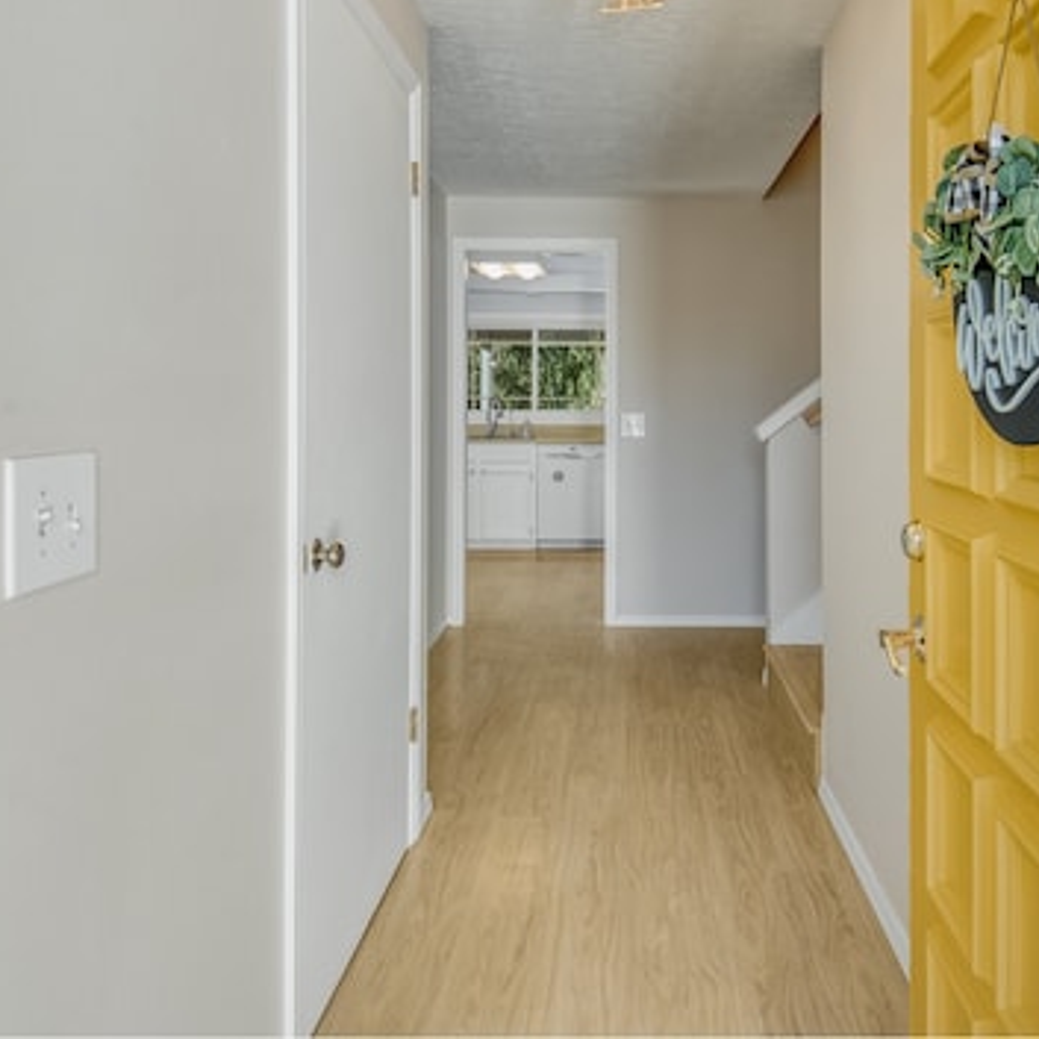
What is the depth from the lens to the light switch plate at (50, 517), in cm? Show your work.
Opposite edges: (50, 453), (50, 588)
Actual size across the line of sight ≈ 13.0 cm
Size in pixels = 588 - 453 = 135 px
Focal length ≈ 800 px
Depth = focal length * actual size / size in pixels = 800 * 13.0 / 135 = 77.0 cm
